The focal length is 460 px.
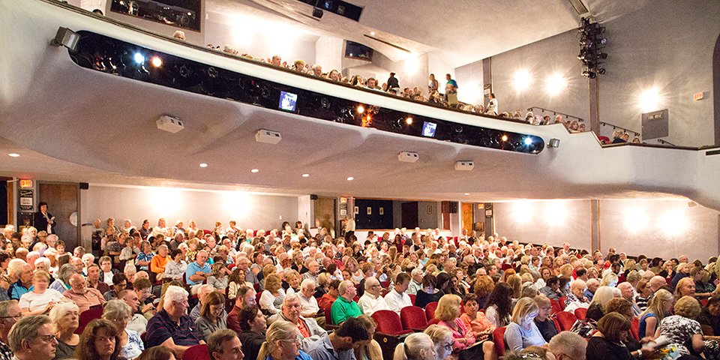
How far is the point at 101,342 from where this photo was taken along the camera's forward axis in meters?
2.53

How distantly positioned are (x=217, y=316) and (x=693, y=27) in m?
13.9

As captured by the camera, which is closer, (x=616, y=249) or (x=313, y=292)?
(x=313, y=292)

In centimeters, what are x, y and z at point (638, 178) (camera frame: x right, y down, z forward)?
(643, -4, 1053)

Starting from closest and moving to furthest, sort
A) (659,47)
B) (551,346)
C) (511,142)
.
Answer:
(551,346), (511,142), (659,47)

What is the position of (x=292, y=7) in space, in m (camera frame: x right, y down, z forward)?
(-1.73, -4.40, 11.60)

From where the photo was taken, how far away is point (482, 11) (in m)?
12.4

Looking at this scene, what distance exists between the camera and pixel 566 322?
14.6 feet

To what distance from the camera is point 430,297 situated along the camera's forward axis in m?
5.22

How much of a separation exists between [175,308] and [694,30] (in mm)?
14100

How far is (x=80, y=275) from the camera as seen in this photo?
14.1 ft

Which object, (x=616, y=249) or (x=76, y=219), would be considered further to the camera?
(x=616, y=249)

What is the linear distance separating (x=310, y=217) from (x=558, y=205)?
355 inches

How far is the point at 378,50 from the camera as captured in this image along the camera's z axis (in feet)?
49.9

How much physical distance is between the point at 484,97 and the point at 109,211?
41.0 feet

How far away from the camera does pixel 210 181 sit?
10062 millimetres

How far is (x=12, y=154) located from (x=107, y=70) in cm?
278

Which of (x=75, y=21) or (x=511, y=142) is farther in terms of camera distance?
(x=511, y=142)

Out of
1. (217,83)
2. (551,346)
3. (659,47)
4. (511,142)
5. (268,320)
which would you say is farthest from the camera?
(659,47)

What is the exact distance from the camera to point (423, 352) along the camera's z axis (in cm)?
278

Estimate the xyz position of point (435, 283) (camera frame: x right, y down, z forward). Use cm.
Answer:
(90, 124, 546)

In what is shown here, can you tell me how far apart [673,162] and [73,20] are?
39.7 feet

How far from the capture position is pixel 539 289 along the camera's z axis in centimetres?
588
